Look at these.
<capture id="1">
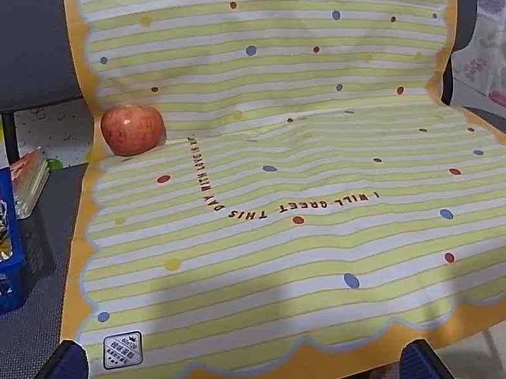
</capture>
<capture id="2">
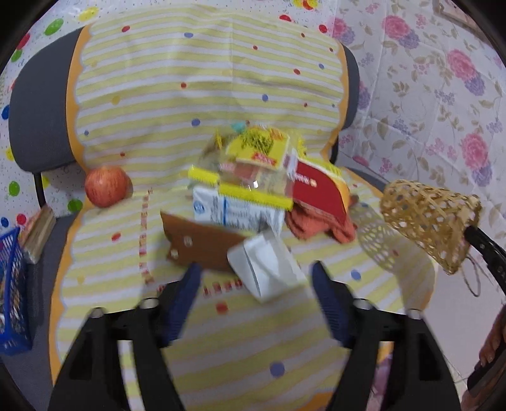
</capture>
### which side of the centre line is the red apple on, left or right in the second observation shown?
left

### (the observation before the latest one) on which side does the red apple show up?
left

